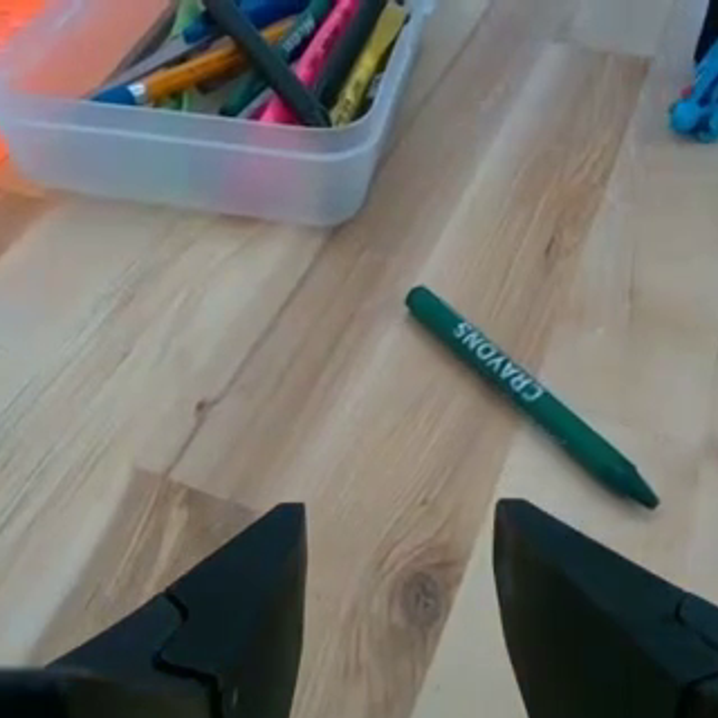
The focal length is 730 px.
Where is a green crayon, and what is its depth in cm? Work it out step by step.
Position in the image: (458, 335)
Edges: (409, 292), (654, 506)
Apparent size = √((654 − 409)² + (506 − 292)²) = 325 px
True size ≈ 8.8 cm
Distance from the camera = focal length × true size / apparent size = 730 × 8.8 / 325 = 19.8 cm
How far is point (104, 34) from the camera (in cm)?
29.0
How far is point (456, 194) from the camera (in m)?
0.25
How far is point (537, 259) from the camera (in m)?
0.23
